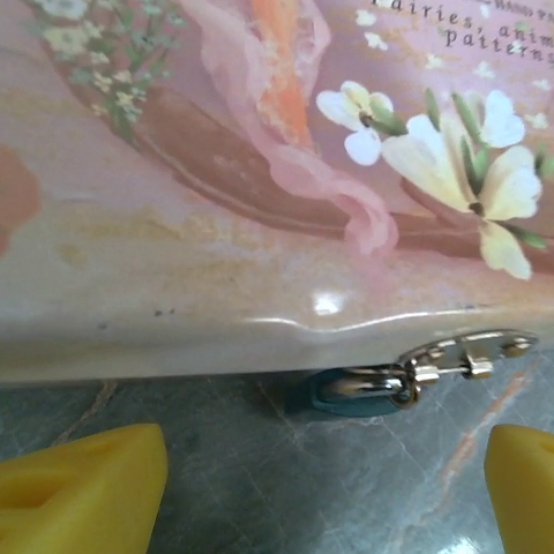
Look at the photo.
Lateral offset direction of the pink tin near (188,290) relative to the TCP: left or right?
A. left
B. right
A. left

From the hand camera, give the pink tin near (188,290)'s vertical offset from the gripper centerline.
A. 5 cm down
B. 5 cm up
B. 5 cm up

